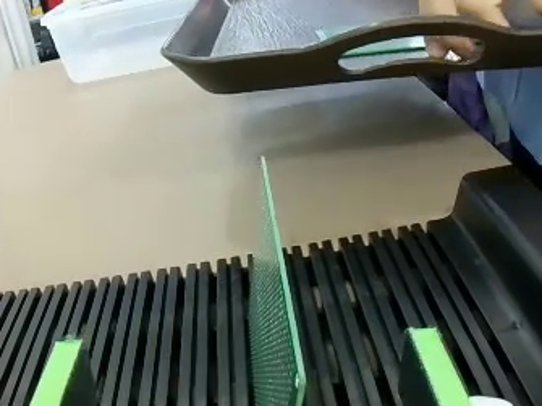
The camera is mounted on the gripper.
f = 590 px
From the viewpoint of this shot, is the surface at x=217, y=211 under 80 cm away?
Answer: yes
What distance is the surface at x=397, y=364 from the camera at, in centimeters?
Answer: Close to 22.2 cm.
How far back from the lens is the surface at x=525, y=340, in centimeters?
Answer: That's 21.6 cm.
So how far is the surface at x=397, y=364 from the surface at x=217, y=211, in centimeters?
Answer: It comes to 18.0 cm.
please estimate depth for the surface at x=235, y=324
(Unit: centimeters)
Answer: Its depth is about 25.9 cm.
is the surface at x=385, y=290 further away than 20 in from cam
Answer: no
